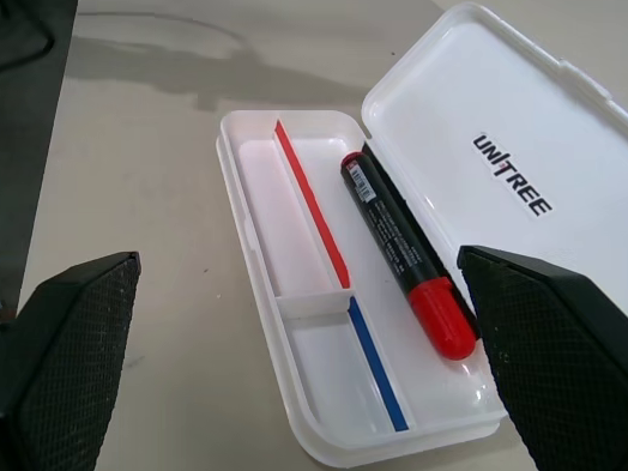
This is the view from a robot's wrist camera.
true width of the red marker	0.7 inches.
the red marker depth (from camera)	8.9 inches.
